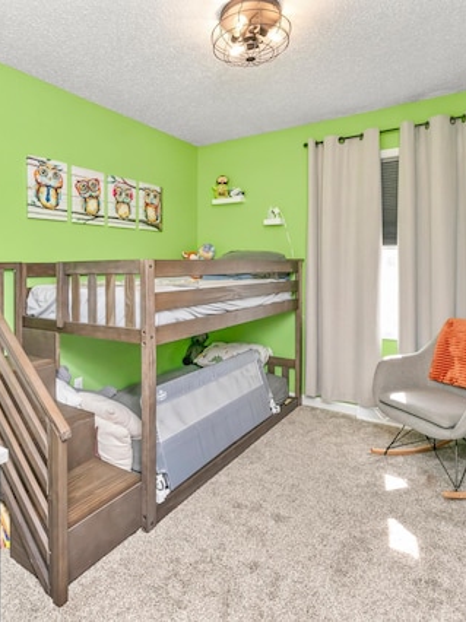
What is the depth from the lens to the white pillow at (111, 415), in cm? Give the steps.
Edge pixels: (78, 393), (141, 428)
Actual span across the line of sight ≈ 38.7 cm
Span in pixels = √((141 − 78)² + (428 − 393)²) = 72 px
Focal length ≈ 420 px
Distance = focal length × actual span ÷ span in pixels = 420 × 38.7 ÷ 72 = 225.8 cm
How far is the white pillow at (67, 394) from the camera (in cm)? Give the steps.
Edge pixels: (57, 378), (80, 407)
Actual span across the line of sight ≈ 20.7 cm
Span in pixels = √((80 − 57)² + (407 − 378)²) = 37 px
Distance = focal length × actual span ÷ span in pixels = 420 × 20.7 ÷ 37 = 235.0 cm
